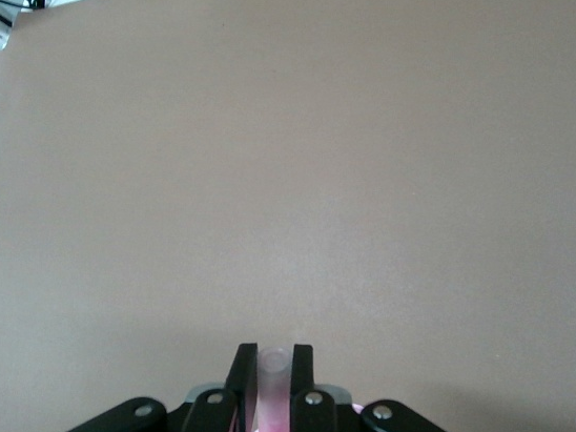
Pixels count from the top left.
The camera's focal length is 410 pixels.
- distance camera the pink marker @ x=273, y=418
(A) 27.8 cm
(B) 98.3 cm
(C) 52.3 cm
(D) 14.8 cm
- (D) 14.8 cm
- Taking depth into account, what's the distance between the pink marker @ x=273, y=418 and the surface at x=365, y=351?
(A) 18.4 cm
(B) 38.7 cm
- (A) 18.4 cm
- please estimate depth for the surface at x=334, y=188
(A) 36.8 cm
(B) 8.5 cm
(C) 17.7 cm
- (A) 36.8 cm
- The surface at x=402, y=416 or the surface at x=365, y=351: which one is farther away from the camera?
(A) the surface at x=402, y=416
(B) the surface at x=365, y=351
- (B) the surface at x=365, y=351
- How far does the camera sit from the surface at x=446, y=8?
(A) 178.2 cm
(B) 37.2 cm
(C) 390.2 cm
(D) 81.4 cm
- (B) 37.2 cm
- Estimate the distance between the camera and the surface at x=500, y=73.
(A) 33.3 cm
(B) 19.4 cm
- (A) 33.3 cm
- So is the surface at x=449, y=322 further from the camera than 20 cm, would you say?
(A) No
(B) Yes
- (B) Yes
